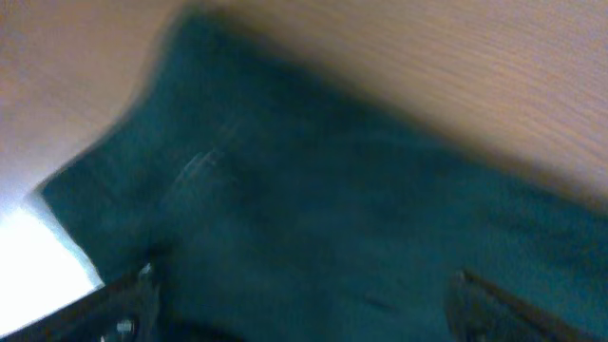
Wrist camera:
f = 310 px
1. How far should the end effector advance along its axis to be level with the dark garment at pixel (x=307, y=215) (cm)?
roughly 13.8 cm
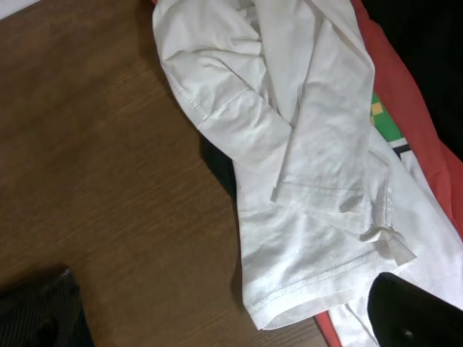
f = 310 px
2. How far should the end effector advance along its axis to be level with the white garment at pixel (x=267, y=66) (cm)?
roughly 21.2 cm
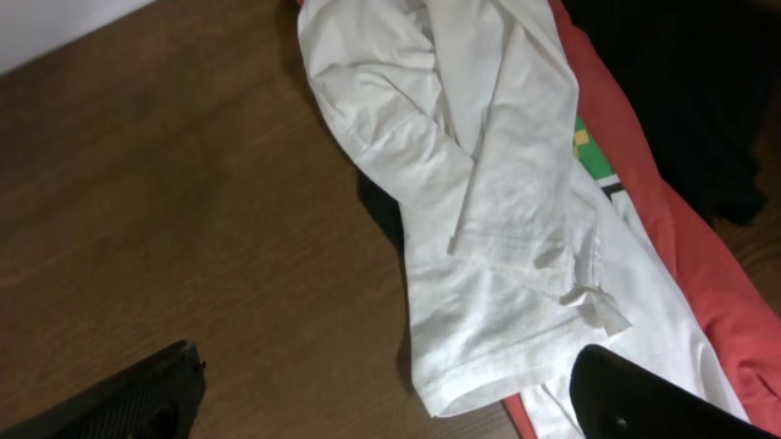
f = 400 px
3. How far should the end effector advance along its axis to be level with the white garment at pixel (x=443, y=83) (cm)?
roughly 21.2 cm
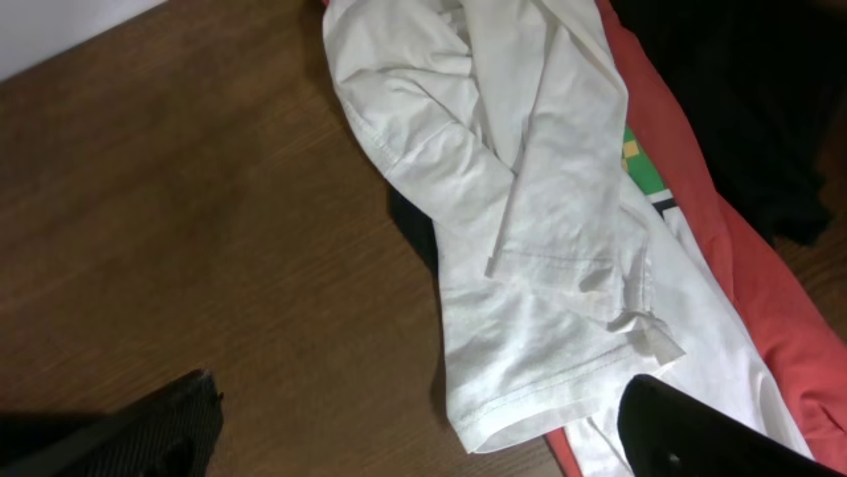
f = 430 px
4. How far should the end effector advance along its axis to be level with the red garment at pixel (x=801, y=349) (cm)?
roughly 14.1 cm
